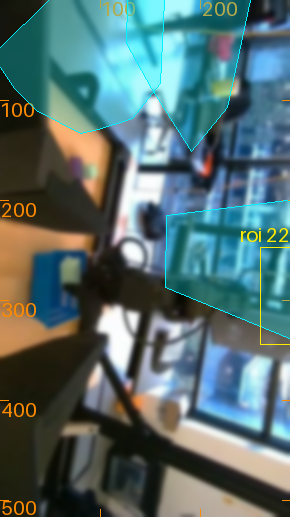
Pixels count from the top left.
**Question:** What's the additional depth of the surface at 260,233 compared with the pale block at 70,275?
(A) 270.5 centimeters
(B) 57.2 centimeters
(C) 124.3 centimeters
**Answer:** (B) 57.2 centimeters

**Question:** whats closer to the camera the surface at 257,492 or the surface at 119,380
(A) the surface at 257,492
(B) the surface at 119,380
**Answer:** (A) the surface at 257,492

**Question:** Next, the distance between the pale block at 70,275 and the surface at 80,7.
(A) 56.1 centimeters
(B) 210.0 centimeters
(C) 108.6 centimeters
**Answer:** (B) 210.0 centimeters

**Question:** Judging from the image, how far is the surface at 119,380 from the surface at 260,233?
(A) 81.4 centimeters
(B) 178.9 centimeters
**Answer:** (A) 81.4 centimeters

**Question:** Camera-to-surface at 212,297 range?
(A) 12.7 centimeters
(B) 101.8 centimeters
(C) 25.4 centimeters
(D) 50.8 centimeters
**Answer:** (D) 50.8 centimeters

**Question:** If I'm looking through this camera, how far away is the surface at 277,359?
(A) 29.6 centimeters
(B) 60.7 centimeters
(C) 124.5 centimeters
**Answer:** (C) 124.5 centimeters

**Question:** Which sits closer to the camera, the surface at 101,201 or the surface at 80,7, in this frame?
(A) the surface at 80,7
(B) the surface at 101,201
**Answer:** (B) the surface at 101,201

